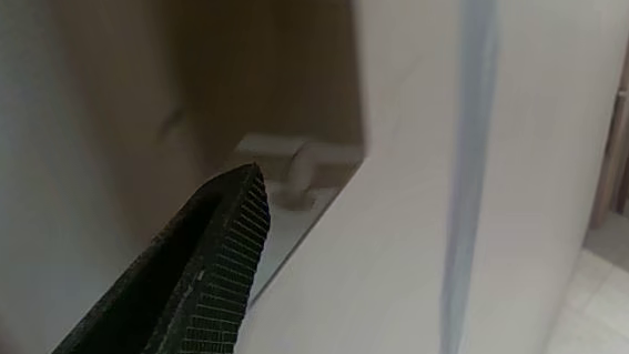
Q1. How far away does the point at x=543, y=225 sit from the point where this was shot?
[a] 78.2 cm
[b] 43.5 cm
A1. [a]

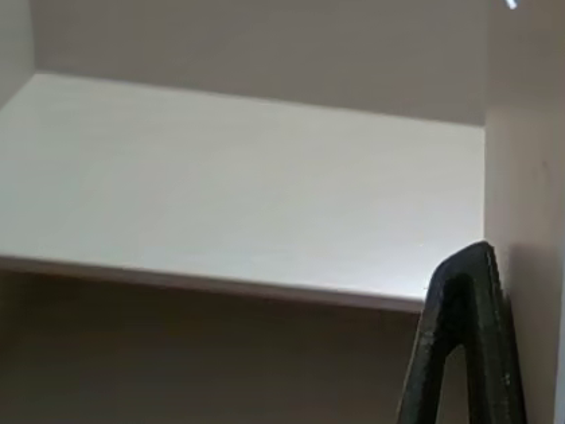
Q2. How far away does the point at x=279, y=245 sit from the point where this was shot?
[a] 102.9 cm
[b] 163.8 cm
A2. [a]

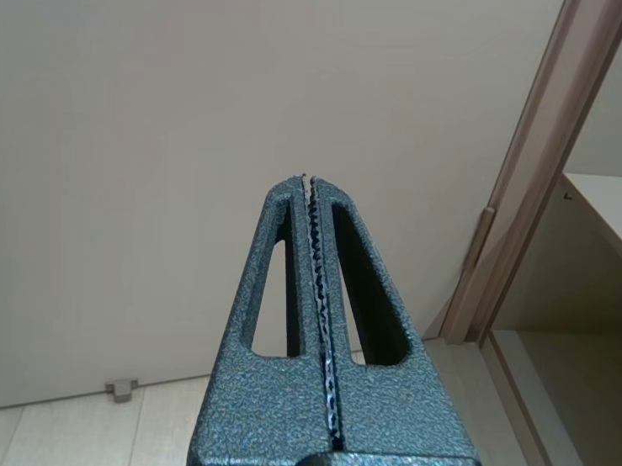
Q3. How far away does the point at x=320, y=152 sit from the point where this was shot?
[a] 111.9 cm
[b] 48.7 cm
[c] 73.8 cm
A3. [c]

